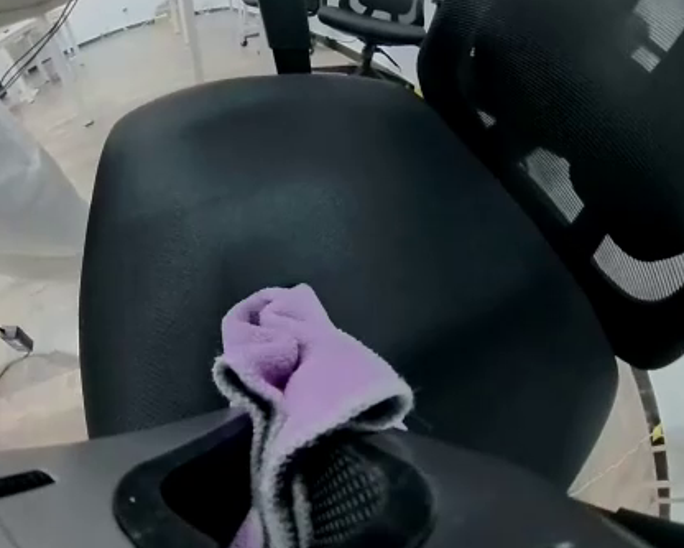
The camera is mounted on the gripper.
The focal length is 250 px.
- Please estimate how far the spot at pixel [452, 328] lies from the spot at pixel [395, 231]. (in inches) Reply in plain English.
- About 3.2 in.
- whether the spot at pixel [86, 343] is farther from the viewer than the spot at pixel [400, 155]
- Nope.
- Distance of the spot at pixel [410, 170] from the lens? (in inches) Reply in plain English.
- About 9.5 in from the camera.
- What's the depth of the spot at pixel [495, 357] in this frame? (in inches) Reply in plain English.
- About 6.6 in from the camera.
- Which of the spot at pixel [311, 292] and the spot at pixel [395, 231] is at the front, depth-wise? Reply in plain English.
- Looks like the spot at pixel [311, 292].
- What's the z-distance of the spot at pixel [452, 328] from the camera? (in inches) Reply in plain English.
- 6.6 in from the camera.
